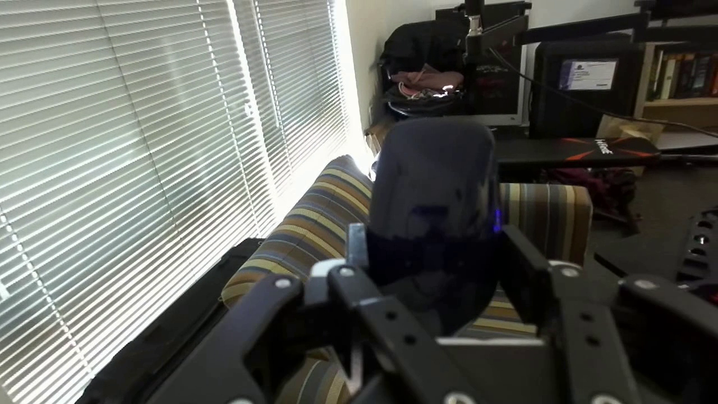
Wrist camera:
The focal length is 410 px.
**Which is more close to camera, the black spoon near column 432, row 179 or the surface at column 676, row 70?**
The black spoon near column 432, row 179

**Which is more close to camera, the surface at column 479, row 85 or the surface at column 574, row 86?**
The surface at column 574, row 86

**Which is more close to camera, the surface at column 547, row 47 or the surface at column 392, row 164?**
The surface at column 392, row 164

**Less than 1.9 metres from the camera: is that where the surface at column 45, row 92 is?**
Yes

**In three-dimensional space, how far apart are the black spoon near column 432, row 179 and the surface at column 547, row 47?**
~2.53 metres

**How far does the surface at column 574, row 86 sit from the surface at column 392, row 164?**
~2.59 metres

